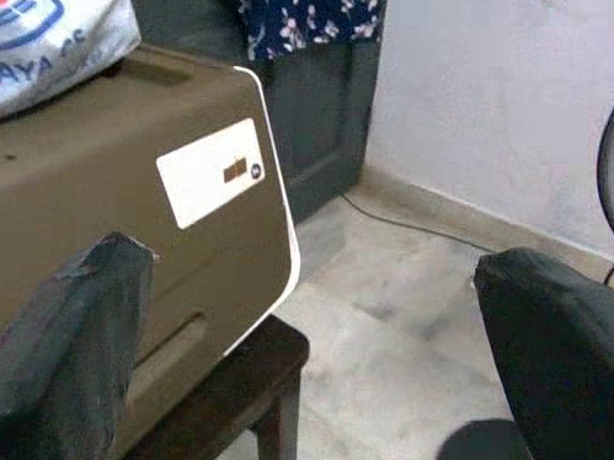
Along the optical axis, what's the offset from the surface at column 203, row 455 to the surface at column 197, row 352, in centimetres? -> -6.6cm
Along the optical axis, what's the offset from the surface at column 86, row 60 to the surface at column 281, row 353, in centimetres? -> 13.7cm
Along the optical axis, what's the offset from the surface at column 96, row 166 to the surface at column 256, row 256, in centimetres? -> 12.3cm
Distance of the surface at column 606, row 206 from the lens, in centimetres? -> 43.1cm
